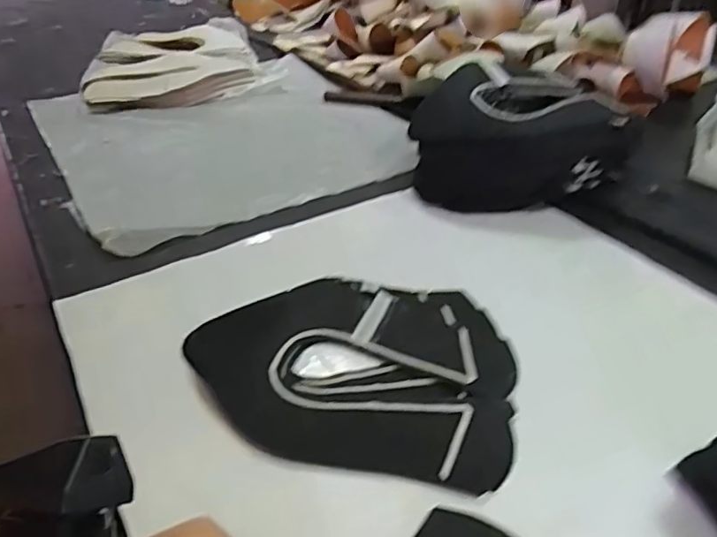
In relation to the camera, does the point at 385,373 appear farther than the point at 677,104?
No

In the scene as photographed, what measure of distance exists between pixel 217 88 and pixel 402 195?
16.74 inches

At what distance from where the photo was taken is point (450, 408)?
40.4cm

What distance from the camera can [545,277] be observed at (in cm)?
53.8

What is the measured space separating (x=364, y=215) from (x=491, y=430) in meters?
0.301

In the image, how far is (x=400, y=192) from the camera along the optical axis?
66.6cm

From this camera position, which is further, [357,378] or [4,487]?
[357,378]

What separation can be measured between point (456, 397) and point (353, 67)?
2.509ft

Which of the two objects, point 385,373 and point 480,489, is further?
point 385,373

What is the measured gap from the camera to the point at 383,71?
3.085 feet

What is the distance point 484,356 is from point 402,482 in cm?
12.6

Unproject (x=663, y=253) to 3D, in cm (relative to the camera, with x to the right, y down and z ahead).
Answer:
(30.7, -1.6, 59.2)

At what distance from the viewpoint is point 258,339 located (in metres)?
0.461

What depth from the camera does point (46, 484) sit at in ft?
0.715

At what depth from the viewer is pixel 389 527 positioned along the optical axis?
13.31 inches

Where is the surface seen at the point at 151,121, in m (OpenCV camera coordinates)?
(-0.310, -0.221, 0.842)

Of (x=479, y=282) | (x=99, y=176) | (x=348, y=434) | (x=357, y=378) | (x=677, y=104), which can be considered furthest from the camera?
(x=677, y=104)

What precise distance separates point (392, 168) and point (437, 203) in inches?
3.96

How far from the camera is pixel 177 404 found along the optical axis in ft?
1.380

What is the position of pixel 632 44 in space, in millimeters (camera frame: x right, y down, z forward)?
(379, -311, 809)

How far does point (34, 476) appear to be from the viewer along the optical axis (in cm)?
22.5

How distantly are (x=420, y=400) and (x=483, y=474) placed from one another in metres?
0.068

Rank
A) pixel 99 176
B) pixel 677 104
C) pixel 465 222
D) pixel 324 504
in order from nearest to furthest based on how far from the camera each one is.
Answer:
pixel 324 504 → pixel 465 222 → pixel 99 176 → pixel 677 104
